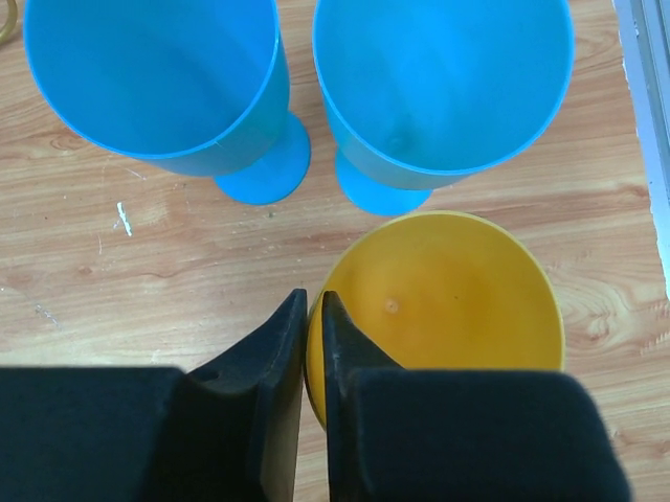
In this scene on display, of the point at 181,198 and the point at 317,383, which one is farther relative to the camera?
the point at 181,198

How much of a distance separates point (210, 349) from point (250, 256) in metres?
0.07

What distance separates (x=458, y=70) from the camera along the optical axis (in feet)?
0.61

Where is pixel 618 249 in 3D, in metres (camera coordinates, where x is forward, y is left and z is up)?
(0.287, -0.204, -0.001)

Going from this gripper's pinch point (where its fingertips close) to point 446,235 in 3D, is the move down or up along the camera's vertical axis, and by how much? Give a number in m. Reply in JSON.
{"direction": "up", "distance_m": 0.024}

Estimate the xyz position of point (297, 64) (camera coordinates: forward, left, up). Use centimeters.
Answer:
(29.7, 2.5, 13.5)

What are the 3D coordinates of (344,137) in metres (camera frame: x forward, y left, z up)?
(0.140, -0.004, 0.038)

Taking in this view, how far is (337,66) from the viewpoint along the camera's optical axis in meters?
0.16

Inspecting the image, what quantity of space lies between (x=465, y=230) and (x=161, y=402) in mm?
139

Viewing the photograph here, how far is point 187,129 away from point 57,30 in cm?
7.6

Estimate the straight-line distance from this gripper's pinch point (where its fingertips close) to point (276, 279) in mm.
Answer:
147

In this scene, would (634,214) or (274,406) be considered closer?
(274,406)

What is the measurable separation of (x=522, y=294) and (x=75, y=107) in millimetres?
174

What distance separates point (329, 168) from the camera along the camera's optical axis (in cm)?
29.4

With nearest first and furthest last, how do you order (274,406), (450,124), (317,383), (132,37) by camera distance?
(274,406), (317,383), (132,37), (450,124)

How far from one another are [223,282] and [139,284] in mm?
62

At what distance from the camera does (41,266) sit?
0.30m

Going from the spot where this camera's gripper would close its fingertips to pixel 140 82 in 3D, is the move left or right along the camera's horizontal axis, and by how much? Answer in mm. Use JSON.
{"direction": "left", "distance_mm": 79}

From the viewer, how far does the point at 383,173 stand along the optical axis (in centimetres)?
14.8

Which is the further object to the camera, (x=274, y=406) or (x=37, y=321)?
(x=37, y=321)

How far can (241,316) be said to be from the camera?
292 mm

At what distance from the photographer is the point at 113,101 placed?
6.43 inches

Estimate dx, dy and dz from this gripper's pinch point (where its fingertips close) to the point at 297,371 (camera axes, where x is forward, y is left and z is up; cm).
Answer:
(-4.2, 0.3, -1.3)

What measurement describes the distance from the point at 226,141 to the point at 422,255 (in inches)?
3.66

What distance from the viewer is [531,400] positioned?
0.03 metres

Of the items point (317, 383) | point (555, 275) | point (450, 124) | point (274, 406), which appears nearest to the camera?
point (274, 406)

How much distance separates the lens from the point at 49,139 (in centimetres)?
29.9
